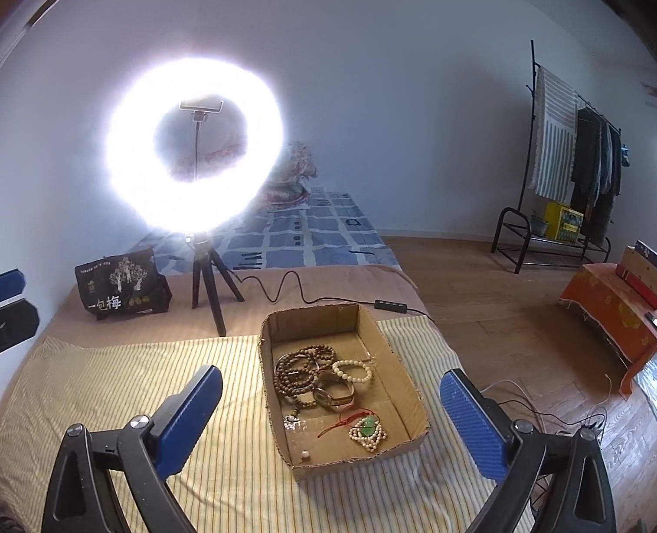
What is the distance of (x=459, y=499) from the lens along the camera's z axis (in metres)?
0.197

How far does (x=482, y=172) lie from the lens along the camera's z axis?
169.5 cm

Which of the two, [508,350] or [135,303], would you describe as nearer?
[135,303]

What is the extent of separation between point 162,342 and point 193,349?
0.258ft

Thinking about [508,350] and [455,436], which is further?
[508,350]

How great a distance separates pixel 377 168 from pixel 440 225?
2.154 feet

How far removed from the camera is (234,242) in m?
0.902

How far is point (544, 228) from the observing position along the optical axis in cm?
146.7

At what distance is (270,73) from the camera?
1331 millimetres

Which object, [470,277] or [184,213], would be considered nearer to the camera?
[184,213]

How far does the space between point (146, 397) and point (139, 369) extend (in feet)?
0.231

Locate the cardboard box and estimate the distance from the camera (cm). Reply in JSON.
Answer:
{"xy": [407, 380], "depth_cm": 31.6}

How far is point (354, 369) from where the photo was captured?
0.397 m

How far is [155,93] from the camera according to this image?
0.279 meters

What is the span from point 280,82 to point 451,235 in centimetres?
164.9

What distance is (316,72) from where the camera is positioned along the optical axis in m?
1.353

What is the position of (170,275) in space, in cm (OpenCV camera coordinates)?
(-45.8, 1.7, 67.7)

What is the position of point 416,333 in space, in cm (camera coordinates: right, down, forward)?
(16.7, 12.5, 47.8)
